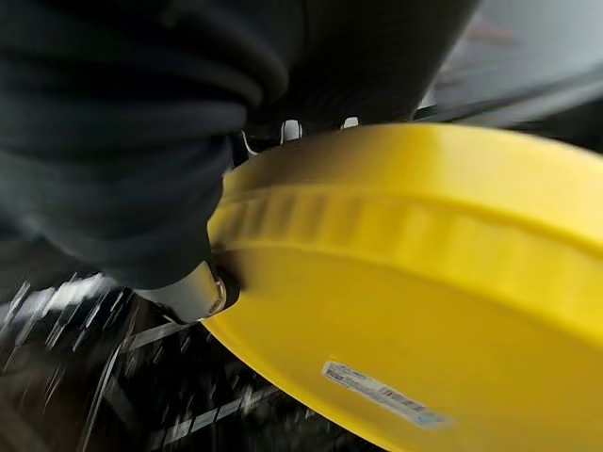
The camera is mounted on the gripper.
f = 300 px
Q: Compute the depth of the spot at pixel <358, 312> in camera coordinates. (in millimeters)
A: 105 mm
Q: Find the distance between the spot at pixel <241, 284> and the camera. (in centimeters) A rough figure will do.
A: 12 cm
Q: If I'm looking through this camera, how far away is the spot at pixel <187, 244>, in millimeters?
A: 71 mm
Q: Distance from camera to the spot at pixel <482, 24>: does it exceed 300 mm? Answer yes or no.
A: no
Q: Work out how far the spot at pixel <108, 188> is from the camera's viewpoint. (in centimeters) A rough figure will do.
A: 5 cm
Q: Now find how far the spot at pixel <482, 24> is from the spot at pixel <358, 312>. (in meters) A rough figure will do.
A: 0.22 m
